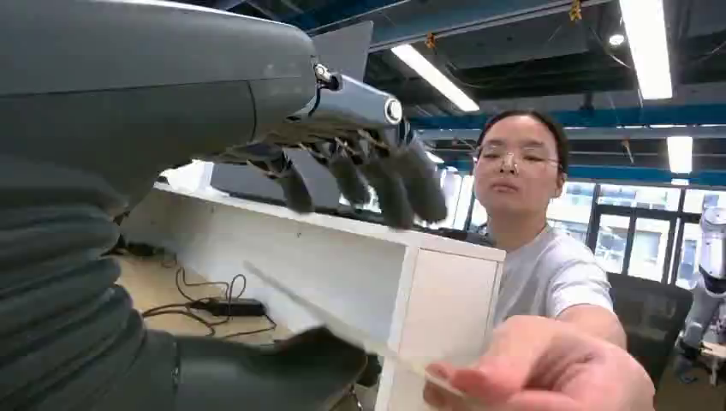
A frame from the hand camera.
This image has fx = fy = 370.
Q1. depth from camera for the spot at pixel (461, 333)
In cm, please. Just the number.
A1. 43.9

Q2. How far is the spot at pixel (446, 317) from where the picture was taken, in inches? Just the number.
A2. 16.5

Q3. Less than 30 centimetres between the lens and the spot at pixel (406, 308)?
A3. No.

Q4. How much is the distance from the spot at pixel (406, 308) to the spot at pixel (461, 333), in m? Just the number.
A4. 0.107

